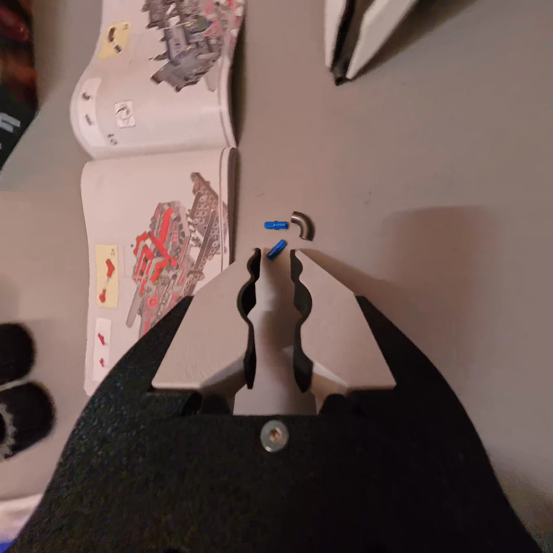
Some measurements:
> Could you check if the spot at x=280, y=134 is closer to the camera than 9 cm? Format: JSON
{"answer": false}
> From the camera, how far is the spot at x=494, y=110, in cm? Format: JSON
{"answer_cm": 13.0}
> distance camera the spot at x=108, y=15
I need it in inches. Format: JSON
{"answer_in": 7.6}
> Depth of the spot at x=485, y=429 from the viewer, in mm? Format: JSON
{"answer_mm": 129}
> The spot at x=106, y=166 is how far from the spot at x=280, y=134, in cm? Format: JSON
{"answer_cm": 13.8}
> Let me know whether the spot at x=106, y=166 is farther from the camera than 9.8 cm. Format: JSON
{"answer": true}
